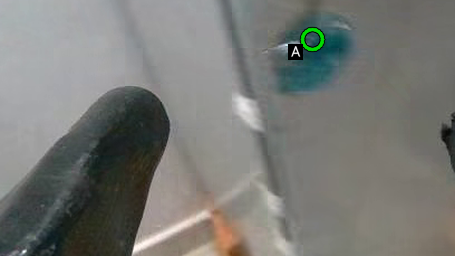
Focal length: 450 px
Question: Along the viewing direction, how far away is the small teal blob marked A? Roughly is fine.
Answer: about 0.35 meters

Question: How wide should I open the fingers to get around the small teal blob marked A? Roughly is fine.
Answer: about 0.08 meters

